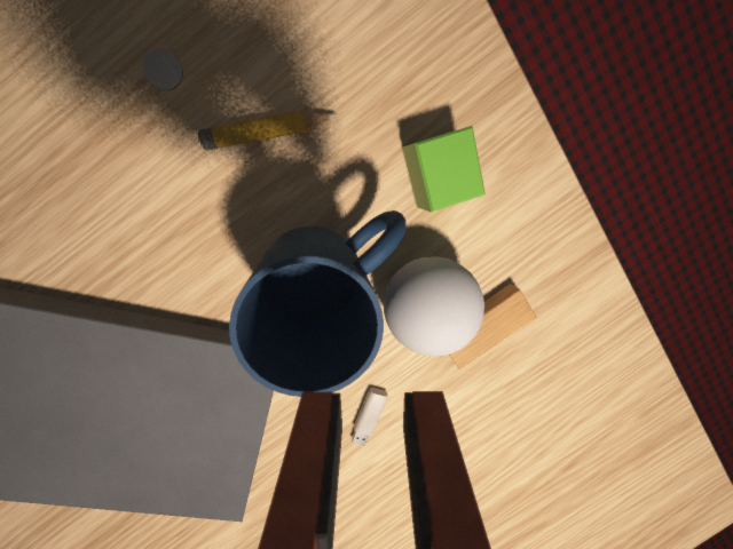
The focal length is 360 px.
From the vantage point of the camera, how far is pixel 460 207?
0.859 ft

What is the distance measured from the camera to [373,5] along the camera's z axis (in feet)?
0.72

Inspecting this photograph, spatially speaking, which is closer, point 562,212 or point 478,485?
point 562,212

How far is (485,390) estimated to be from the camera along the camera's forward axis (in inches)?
12.14

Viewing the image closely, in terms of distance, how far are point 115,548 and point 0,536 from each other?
0.08 m

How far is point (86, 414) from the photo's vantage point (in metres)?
0.24

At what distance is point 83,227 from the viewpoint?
233mm

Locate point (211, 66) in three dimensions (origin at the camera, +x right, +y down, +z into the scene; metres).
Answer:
(-0.094, -0.126, 0.218)

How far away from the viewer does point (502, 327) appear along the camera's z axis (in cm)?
27.6

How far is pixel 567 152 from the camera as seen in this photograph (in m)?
0.94

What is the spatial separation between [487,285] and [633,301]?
13.4cm

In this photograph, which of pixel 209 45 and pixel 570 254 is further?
pixel 570 254

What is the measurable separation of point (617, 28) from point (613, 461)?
1.01 meters

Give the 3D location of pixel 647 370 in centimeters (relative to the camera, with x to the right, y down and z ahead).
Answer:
(25.5, 8.7, 32.5)

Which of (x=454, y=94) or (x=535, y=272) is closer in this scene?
(x=454, y=94)

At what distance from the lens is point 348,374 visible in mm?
182

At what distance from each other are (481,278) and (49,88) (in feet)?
1.00
